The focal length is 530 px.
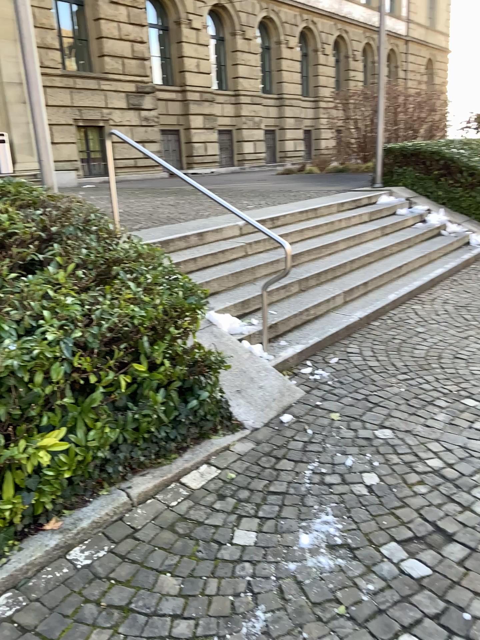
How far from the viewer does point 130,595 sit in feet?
6.72

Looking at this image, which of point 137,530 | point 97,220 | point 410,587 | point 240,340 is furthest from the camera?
point 240,340

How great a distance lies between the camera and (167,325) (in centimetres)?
292

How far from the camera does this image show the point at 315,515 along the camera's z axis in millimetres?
2438

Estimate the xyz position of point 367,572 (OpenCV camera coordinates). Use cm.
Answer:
(51, 102, 208)

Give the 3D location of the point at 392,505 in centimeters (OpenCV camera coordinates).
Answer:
(72, 90, 247)

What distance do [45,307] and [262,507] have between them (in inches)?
56.2

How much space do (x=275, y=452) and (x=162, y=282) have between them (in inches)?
45.8

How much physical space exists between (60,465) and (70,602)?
555mm

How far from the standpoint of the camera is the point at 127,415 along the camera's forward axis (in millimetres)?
2627

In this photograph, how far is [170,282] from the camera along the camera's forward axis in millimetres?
3115

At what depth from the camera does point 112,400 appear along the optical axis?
2580mm

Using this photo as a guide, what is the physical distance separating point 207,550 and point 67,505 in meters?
0.69

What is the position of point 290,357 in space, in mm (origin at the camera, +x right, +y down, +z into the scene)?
(396, 346, 4109)

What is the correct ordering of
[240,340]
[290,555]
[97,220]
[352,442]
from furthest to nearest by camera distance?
[240,340]
[97,220]
[352,442]
[290,555]

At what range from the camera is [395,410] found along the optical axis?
11.1 feet

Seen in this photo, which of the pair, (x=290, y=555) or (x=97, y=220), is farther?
(x=97, y=220)

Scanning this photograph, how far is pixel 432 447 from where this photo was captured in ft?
9.61

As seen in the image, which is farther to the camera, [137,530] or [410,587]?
[137,530]

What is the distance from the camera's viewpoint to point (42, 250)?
3.05 m

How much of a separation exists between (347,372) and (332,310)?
1121mm

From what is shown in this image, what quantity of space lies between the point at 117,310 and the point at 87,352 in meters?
0.25
